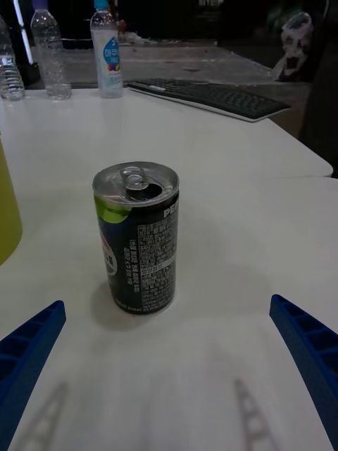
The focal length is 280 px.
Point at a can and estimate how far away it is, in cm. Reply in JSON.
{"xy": [137, 239], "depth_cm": 16.4}
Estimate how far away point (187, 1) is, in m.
4.747
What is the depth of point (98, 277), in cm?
23.9
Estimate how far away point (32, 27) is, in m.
0.629
